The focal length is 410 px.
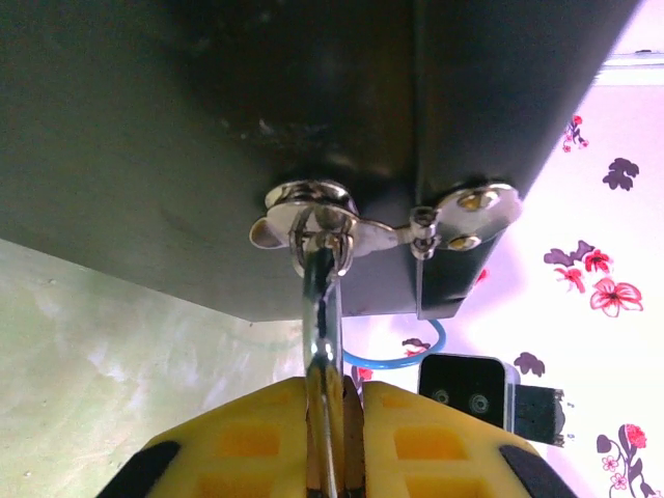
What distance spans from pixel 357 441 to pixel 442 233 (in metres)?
0.041

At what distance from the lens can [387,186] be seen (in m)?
0.066

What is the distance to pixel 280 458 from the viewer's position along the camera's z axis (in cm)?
6.0

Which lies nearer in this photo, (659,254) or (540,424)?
(540,424)

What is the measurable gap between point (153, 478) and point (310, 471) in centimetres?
2.3

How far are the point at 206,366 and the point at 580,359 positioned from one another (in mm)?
575

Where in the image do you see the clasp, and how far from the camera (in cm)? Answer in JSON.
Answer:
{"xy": [312, 213], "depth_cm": 6.7}

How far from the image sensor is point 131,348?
14.8 centimetres

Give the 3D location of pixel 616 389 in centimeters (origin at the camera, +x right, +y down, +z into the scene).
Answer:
(39.7, 19.6, 56.2)

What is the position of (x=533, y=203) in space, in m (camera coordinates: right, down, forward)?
(0.327, -0.073, 0.657)

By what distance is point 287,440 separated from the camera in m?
0.064

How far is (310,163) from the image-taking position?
0.062 m

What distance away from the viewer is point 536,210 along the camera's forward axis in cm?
65.3

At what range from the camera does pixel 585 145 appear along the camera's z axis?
665 millimetres

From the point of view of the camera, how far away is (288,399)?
0.078m

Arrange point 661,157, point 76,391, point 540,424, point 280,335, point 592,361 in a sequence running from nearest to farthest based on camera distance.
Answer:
point 76,391 < point 540,424 < point 280,335 < point 592,361 < point 661,157

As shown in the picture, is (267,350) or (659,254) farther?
(659,254)
